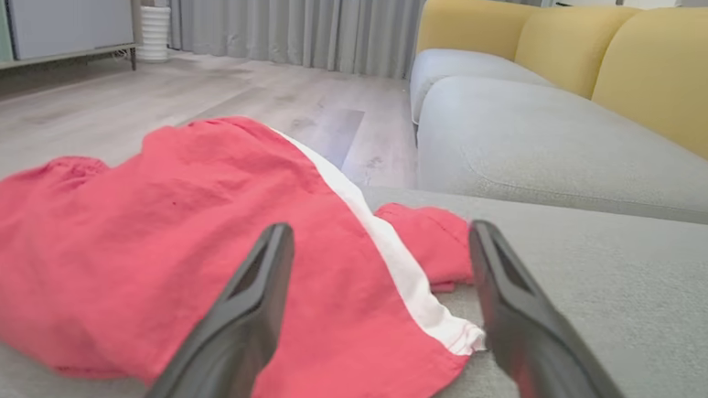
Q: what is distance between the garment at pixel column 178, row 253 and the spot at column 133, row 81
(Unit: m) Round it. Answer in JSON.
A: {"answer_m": 2.6}
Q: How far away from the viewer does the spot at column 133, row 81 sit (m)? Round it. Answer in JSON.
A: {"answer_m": 2.5}
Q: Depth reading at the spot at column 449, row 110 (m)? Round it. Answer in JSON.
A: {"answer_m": 1.1}
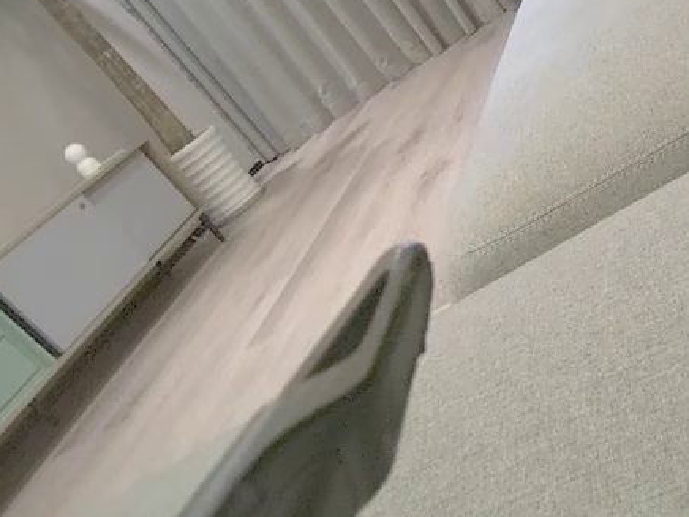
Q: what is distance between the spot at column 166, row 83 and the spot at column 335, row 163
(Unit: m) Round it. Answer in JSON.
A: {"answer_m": 1.3}
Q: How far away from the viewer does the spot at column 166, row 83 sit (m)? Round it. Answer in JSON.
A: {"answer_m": 4.0}
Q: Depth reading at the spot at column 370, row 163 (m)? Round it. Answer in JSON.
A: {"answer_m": 2.7}
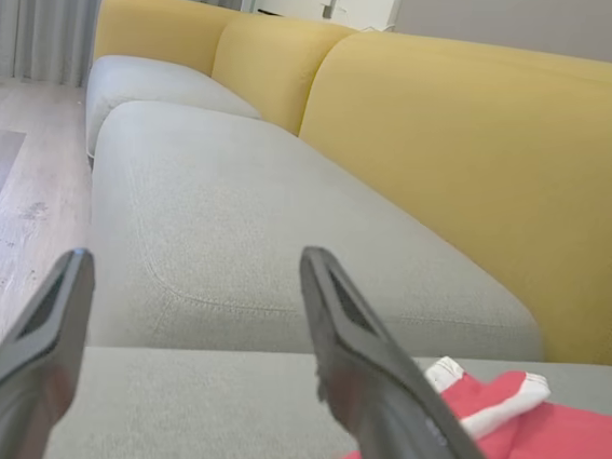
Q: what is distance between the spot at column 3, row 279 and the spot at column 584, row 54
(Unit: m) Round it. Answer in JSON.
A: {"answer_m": 1.3}
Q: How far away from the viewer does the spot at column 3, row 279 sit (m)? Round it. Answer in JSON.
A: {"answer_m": 1.0}
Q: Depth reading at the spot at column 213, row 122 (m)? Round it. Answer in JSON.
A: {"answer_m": 1.3}
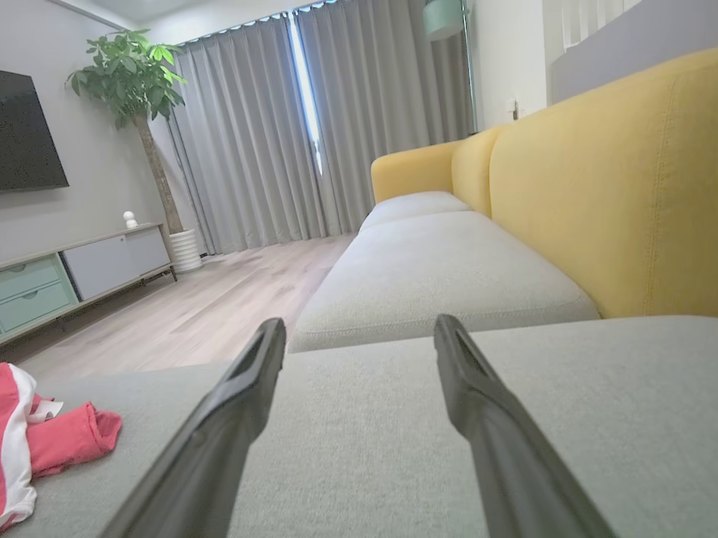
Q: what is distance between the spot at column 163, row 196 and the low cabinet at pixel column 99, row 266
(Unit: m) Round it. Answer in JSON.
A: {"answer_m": 1.1}
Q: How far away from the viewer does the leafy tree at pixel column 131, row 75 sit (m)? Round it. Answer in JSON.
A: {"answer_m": 2.8}
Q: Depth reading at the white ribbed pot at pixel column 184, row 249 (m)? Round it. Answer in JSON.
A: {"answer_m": 3.2}
